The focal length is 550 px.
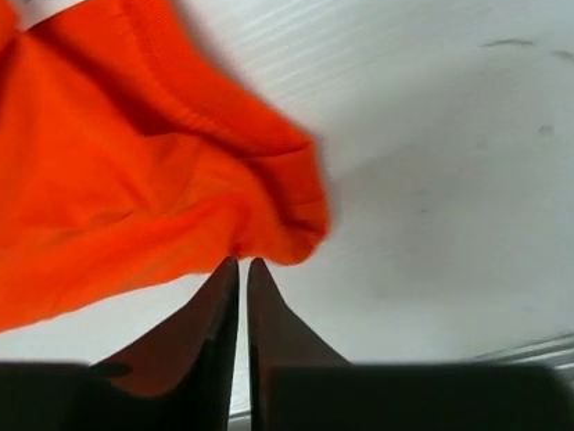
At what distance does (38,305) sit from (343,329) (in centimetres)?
15.0

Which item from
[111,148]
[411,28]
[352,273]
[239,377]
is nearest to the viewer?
[239,377]

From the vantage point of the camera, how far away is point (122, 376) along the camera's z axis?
69 mm

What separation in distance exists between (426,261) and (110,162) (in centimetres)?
13.8

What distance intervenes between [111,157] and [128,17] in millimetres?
54

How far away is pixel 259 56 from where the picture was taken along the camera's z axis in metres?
0.192

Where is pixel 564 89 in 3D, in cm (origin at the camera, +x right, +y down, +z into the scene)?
(9.6, -4.4, 19.0)

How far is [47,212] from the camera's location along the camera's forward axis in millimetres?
230

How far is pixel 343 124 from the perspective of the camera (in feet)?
0.669

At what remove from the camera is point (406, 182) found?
0.215 m

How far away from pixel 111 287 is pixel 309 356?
7.50 inches

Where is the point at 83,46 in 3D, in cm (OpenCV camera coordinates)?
(-7.3, -6.1, 19.1)

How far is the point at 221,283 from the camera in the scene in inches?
4.79

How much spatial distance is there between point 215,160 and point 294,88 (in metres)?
0.041

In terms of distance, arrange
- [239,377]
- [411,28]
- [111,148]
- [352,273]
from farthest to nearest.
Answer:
[352,273] > [111,148] > [411,28] > [239,377]

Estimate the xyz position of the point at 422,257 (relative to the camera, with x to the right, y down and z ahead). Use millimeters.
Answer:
(57, 18, 234)

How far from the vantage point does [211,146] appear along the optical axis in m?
0.208

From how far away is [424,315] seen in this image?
9.94 inches

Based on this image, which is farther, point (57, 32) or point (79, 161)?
point (79, 161)

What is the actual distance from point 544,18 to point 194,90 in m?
0.121

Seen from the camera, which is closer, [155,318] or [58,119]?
[58,119]

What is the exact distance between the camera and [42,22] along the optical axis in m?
0.187
